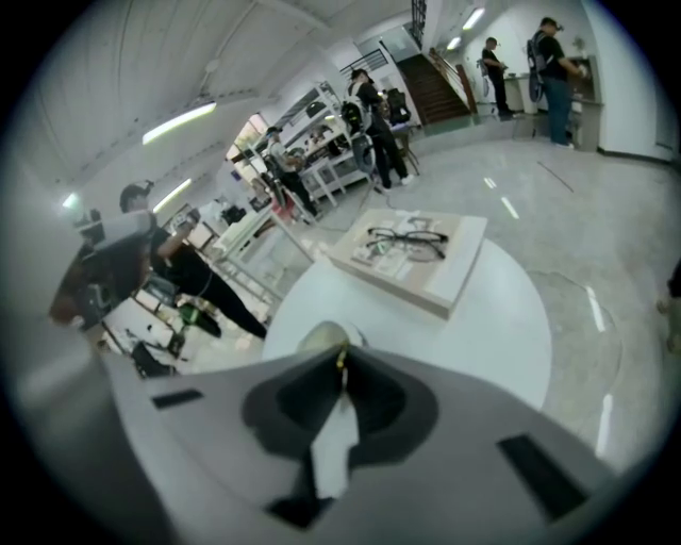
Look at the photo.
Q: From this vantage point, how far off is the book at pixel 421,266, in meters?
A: 0.220 m or so.
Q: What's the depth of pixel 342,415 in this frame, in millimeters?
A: Pixel 342,415 sits about 177 mm away.
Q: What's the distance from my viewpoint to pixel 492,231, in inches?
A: Around 34.7 in.
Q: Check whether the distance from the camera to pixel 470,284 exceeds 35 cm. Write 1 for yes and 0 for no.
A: 0
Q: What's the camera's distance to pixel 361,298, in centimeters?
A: 28.7 cm from the camera.
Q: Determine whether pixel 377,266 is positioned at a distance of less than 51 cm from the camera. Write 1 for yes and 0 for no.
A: 1
